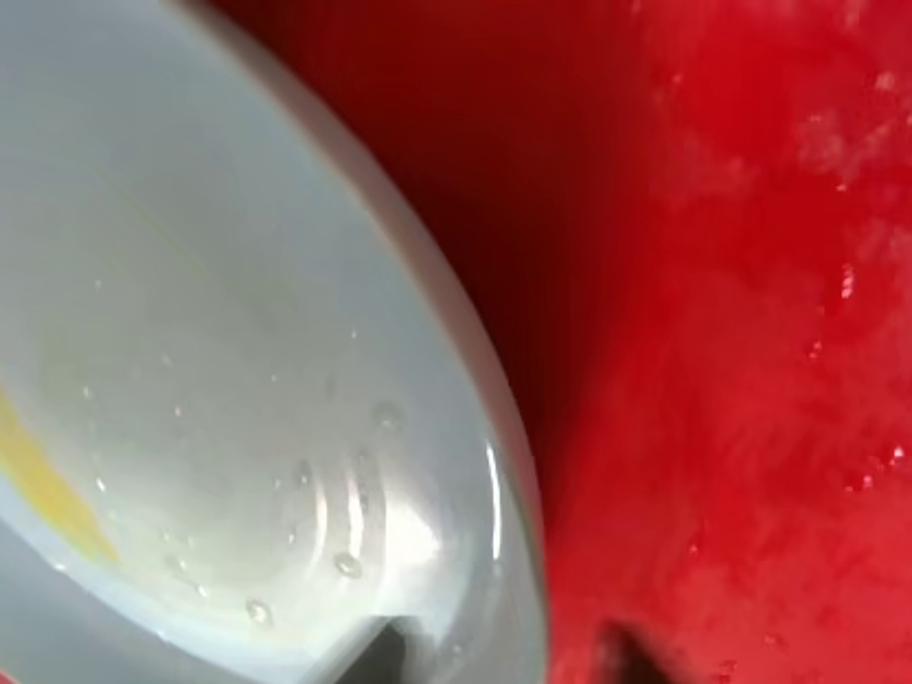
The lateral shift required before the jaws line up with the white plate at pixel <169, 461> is 6.8 centimetres left.
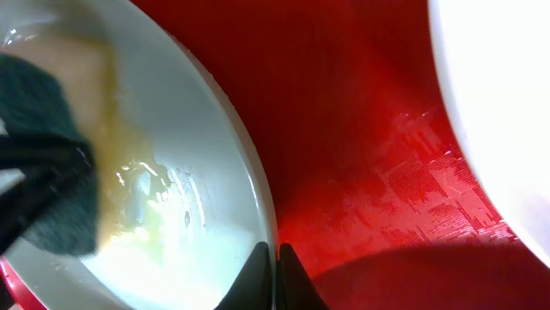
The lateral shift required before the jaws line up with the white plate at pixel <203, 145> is 2.8 centimetres left.
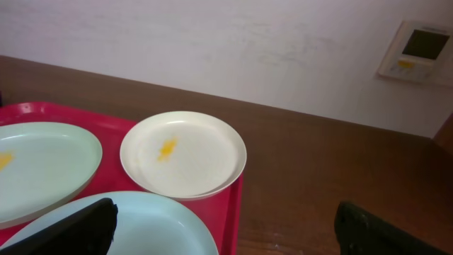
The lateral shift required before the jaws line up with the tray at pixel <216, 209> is 1.2 centimetres left.
